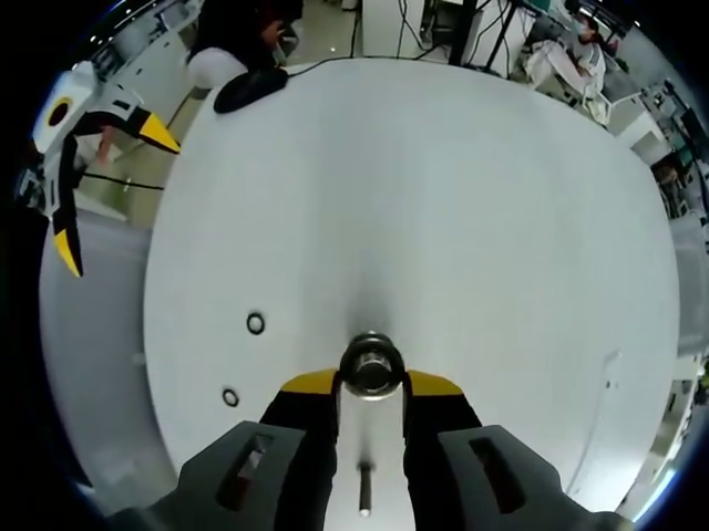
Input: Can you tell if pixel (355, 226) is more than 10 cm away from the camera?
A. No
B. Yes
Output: B
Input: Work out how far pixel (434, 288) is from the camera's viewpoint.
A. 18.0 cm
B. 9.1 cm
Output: A
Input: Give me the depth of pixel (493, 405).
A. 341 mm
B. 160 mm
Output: B
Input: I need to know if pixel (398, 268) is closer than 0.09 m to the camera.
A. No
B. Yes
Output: A
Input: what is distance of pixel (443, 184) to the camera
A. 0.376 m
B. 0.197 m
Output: B
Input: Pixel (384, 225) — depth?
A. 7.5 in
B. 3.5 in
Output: A
